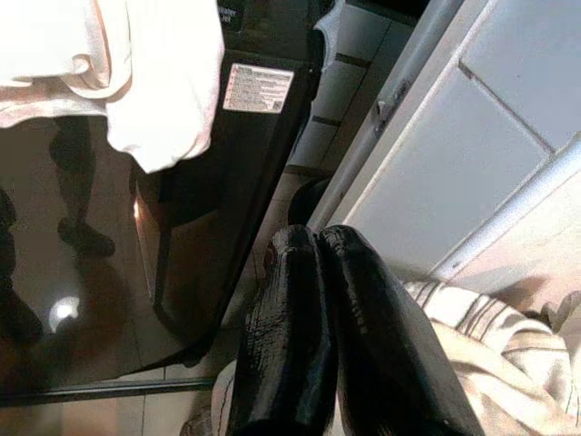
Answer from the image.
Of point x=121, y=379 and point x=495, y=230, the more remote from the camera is point x=121, y=379.
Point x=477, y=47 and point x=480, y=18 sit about 2 centimetres from each other.
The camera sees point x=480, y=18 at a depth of 27 centimetres.
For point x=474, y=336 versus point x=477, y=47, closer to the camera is point x=474, y=336.
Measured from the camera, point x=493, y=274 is 27 centimetres away.
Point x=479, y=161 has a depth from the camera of 28 centimetres.
